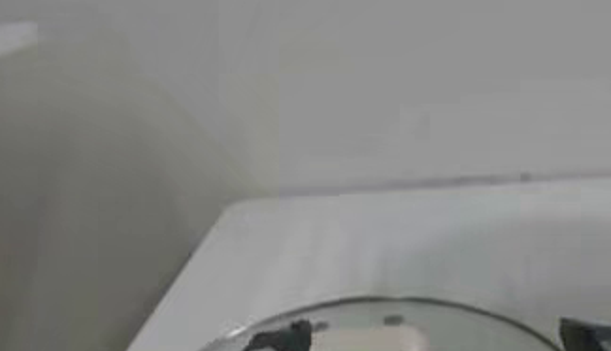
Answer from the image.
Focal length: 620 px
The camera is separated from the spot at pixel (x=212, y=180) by 27.7 in.
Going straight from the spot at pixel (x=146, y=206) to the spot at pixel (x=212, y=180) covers 3.3 in.
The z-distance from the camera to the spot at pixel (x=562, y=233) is 20.7 in.
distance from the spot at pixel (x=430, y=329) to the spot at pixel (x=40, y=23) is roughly 19.7 in
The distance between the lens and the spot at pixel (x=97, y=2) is 25.7 in.
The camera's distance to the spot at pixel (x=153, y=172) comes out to 28.0 in.
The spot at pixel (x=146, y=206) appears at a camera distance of 28.6 in.
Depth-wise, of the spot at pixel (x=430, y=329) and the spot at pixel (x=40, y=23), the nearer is the spot at pixel (x=430, y=329).
